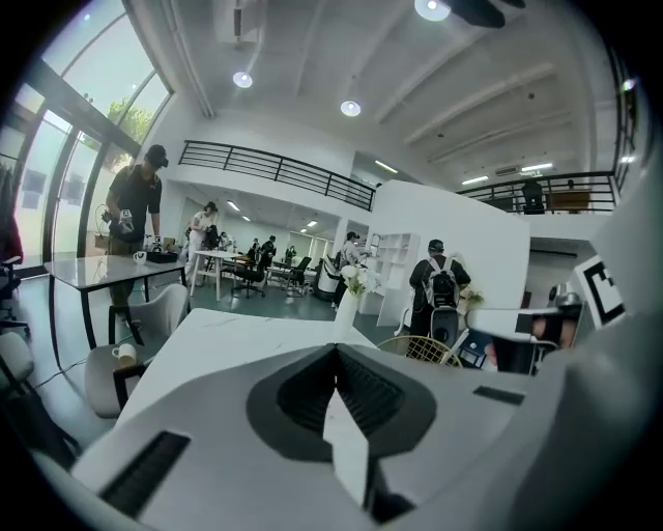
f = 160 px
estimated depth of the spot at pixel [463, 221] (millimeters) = 2008
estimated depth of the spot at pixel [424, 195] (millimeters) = 2790
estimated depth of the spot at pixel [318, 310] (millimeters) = 3046
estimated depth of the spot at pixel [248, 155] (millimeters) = 3565
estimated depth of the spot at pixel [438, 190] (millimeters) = 2470
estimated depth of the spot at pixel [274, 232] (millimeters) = 7120
